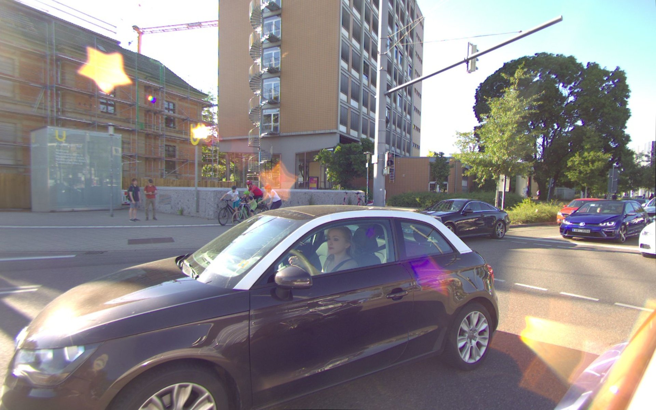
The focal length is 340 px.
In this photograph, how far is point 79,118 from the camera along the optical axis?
952 inches

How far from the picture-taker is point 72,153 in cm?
1766

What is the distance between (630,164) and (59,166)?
43832mm

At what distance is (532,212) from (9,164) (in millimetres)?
32265

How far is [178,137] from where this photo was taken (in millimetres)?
32838

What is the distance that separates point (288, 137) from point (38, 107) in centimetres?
2319

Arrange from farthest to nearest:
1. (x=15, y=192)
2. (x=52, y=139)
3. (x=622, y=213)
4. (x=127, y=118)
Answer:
(x=127, y=118)
(x=15, y=192)
(x=52, y=139)
(x=622, y=213)

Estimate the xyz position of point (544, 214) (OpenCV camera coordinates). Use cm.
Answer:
(1261, 74, 1934)

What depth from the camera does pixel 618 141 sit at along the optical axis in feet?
134

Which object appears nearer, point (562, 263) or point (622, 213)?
point (562, 263)

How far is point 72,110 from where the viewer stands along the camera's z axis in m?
24.7

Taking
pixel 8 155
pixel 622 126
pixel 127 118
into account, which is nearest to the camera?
pixel 8 155

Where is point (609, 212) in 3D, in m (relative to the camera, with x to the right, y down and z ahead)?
(9.90, 0.39, 11.76)

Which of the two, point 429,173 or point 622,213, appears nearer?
point 622,213

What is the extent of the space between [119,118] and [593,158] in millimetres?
35954

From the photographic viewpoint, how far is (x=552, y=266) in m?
7.25

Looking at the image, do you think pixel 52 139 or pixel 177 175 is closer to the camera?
pixel 52 139

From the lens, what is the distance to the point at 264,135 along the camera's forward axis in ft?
138

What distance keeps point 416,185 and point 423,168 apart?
6.25ft

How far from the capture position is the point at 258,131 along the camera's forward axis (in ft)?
139

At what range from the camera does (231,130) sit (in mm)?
44402

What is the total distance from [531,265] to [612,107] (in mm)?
41693

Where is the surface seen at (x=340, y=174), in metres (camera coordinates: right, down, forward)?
(1.72, -2.70, 35.39)
